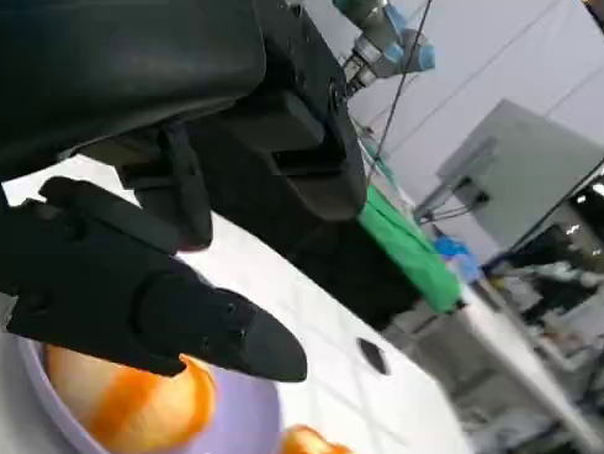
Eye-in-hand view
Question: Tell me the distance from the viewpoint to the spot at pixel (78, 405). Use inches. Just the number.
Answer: 9.0

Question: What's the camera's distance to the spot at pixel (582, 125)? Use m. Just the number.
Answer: 2.220

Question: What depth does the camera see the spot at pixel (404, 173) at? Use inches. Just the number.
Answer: 90.6

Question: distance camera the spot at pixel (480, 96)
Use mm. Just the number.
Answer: 2186

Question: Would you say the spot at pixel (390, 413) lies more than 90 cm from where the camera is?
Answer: no

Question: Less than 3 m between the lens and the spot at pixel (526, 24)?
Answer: yes

